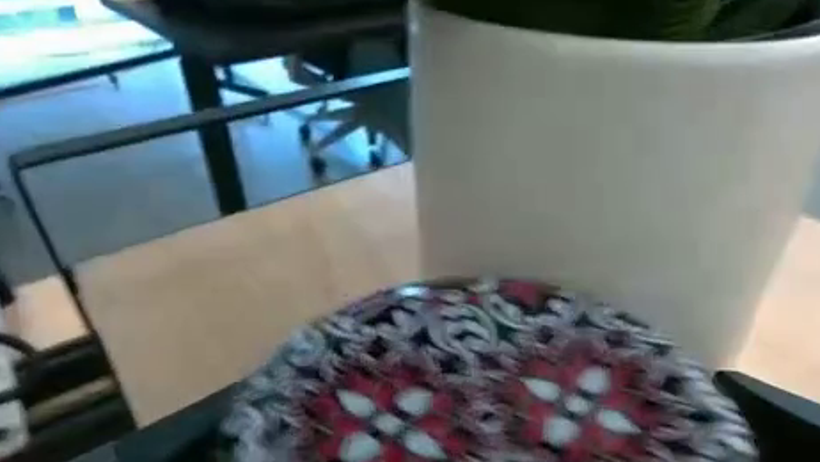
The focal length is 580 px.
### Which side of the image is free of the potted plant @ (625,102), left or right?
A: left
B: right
A

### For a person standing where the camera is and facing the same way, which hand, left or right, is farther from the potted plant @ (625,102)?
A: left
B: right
A

